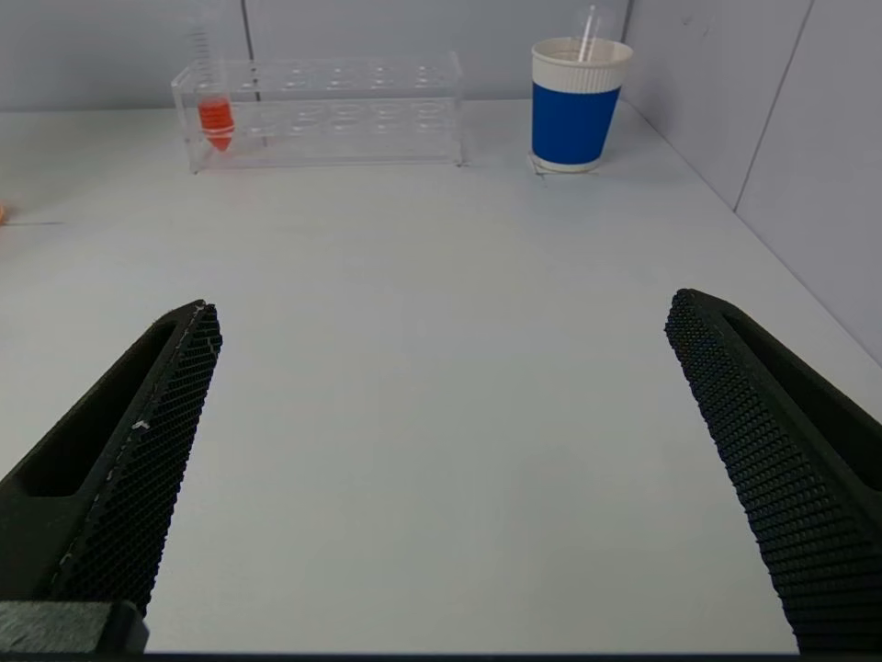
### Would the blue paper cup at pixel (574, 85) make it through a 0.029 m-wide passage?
Nope.

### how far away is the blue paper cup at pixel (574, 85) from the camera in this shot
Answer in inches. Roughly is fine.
18 in or so.

